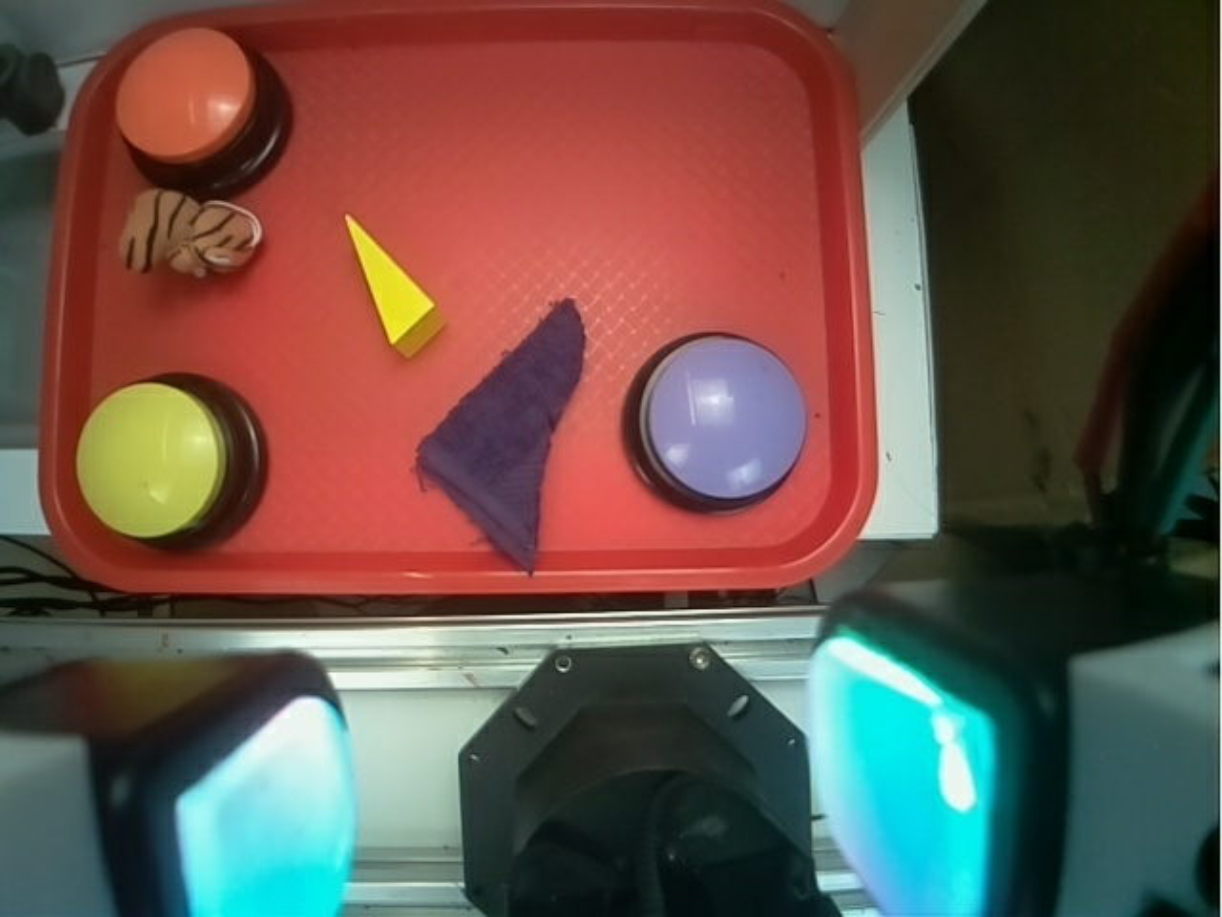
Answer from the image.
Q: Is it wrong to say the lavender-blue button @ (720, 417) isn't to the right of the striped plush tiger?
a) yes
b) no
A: a)
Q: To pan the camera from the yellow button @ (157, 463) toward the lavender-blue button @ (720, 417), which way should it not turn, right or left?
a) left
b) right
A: a)
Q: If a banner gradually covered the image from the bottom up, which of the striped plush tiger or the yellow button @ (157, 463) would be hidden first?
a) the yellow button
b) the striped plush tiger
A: a)
